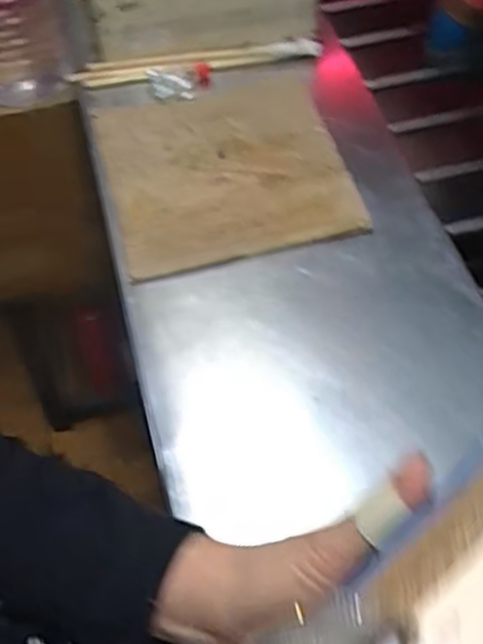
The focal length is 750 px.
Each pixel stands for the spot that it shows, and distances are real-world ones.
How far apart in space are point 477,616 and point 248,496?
0.737ft

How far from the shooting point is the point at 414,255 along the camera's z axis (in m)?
0.525

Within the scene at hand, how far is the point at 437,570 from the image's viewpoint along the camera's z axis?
230 millimetres

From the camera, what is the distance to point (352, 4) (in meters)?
0.780

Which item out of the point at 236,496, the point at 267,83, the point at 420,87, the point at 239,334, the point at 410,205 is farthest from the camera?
the point at 420,87

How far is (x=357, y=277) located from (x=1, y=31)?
0.438 meters

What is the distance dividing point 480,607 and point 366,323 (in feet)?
0.898

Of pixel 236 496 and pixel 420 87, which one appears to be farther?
pixel 420 87

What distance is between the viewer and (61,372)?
4.247ft

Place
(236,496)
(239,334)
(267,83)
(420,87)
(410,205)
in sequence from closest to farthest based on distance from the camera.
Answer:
(236,496) < (239,334) < (410,205) < (267,83) < (420,87)

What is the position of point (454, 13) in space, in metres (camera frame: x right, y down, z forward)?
(0.200, -0.290, 0.688)

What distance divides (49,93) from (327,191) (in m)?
0.349

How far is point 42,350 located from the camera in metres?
1.281

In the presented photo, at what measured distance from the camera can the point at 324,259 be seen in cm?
52.6

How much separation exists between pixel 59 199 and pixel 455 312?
1.675ft

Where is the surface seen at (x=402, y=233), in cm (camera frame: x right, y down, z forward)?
(11.7, -6.5, 53.8)

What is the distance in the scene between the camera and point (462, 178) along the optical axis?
2.108 ft

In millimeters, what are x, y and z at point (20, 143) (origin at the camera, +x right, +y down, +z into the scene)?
(-231, -187, 788)

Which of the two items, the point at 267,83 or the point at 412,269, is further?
the point at 267,83

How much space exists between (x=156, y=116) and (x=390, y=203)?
19.6 cm

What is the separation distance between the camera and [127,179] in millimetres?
567

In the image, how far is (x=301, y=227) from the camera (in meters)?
0.539

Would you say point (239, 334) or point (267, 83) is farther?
point (267, 83)
